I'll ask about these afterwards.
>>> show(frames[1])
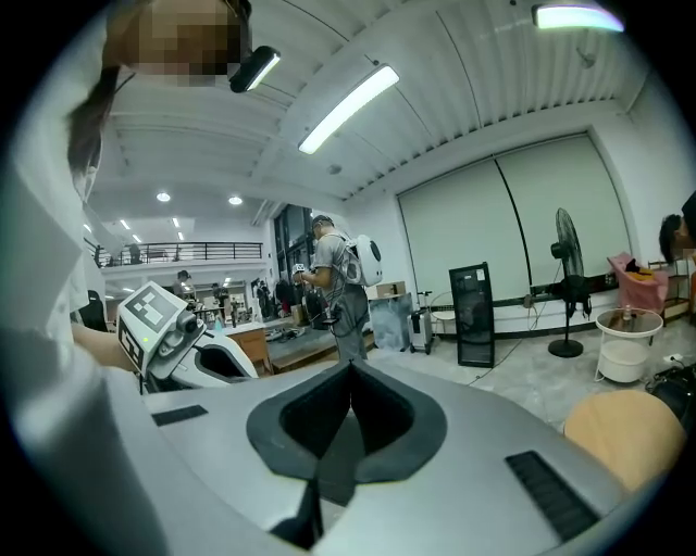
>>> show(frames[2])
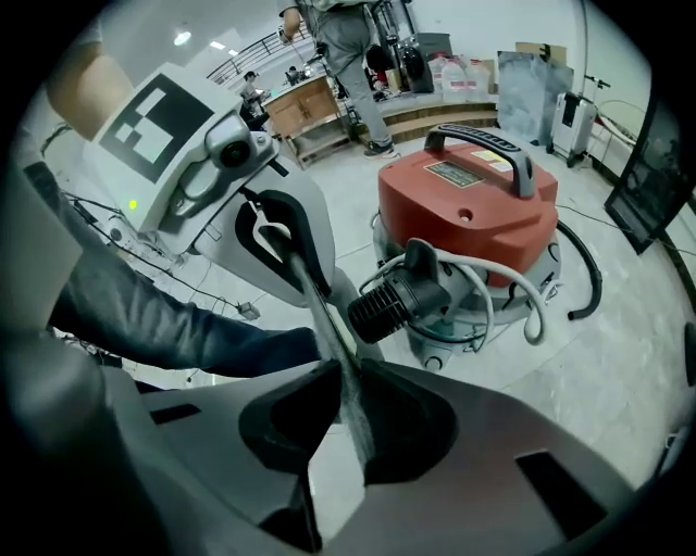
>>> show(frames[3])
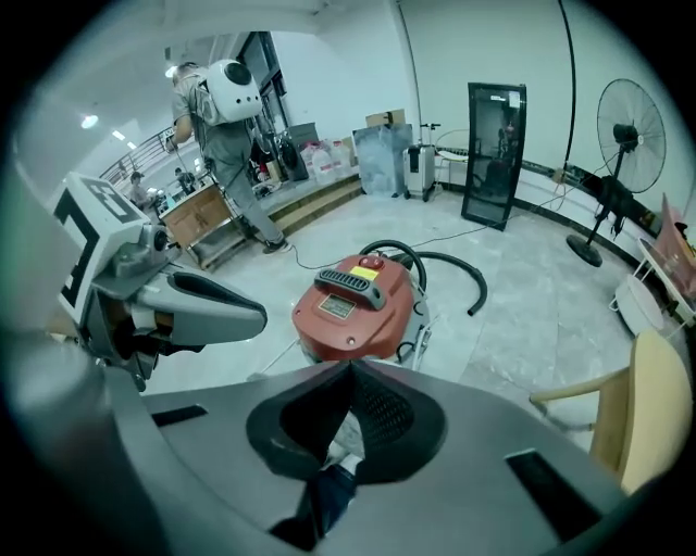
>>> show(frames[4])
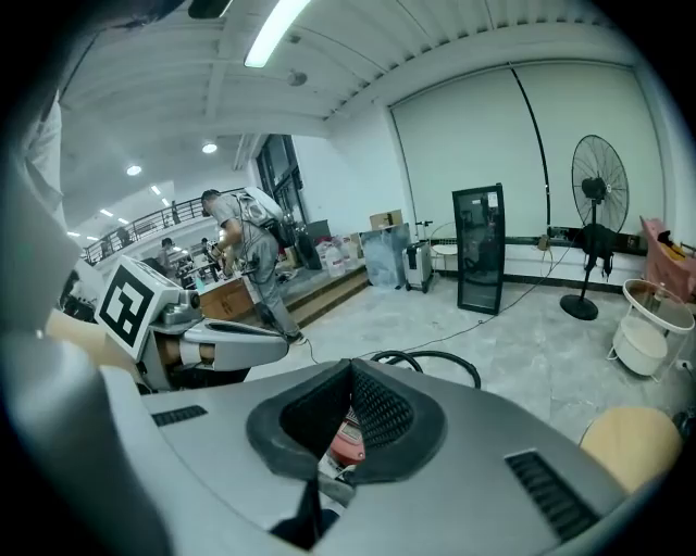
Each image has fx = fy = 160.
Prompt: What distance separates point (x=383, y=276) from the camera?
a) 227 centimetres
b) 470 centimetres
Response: a)

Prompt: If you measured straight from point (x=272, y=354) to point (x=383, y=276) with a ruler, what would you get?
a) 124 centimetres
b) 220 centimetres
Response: b)

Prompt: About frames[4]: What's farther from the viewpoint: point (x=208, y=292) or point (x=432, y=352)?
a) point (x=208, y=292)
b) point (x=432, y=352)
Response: a)

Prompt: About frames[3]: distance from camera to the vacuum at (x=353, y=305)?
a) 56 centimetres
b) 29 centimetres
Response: b)

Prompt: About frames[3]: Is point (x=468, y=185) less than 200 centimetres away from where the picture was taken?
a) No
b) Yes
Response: b)

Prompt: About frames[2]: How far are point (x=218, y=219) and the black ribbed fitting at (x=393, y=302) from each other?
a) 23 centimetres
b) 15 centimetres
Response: b)

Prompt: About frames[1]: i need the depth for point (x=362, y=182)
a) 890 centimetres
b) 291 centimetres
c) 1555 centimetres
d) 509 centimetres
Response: b)

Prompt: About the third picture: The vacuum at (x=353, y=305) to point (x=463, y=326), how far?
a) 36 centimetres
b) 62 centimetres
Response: b)

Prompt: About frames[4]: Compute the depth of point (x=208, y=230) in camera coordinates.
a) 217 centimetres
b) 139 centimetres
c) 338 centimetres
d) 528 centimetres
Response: d)

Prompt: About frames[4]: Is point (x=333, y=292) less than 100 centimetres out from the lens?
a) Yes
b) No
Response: b)

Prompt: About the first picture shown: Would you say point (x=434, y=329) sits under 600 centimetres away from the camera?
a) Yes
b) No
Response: a)

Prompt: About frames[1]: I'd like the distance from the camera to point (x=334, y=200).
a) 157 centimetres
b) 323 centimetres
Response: b)

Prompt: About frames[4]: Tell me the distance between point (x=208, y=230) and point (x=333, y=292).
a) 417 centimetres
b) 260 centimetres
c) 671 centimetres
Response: c)

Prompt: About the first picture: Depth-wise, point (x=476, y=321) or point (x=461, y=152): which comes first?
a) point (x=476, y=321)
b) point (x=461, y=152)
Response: a)

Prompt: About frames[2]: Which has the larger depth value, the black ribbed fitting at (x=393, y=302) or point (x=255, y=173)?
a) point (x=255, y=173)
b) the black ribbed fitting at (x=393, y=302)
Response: b)

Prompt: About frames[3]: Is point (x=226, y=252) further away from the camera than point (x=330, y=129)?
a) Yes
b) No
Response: b)

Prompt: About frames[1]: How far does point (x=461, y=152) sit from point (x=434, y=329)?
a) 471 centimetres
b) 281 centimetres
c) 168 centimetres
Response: b)

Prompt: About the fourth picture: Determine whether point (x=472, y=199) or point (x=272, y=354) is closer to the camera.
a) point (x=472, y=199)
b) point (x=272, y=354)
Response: b)

